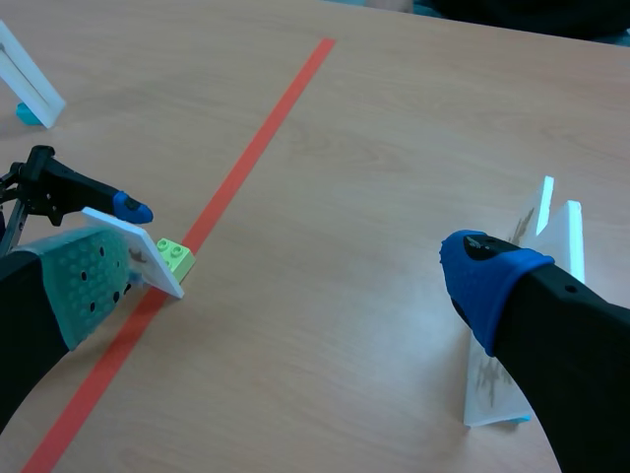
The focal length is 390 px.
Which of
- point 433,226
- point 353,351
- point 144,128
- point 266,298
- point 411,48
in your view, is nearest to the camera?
point 353,351

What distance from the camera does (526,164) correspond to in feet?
1.326

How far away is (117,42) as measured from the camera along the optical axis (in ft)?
1.853

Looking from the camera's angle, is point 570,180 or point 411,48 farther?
point 411,48

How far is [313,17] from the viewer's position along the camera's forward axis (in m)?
0.578

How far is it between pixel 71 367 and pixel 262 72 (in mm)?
400

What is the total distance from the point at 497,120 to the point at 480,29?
190mm

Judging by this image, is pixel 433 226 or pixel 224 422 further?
pixel 433 226

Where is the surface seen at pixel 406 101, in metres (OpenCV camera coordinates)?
(0.103, -0.162, 0.467)

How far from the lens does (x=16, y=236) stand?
27.6 cm

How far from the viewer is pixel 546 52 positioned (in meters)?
0.504

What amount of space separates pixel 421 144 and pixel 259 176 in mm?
182

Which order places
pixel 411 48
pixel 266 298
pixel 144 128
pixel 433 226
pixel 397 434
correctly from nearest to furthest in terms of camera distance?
pixel 397 434
pixel 266 298
pixel 433 226
pixel 144 128
pixel 411 48

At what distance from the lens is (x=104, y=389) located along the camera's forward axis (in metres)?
0.299

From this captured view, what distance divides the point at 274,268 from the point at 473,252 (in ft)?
0.868

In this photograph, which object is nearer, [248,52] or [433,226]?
[433,226]

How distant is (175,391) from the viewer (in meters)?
0.296

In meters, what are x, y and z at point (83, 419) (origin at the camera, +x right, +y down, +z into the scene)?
(-0.180, 0.140, 0.288)

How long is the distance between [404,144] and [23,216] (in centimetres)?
35.6

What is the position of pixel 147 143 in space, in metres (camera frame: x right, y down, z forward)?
(-0.203, -0.106, 0.446)

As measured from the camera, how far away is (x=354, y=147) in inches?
16.90

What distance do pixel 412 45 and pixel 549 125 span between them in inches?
8.37

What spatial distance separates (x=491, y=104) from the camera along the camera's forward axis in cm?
45.6
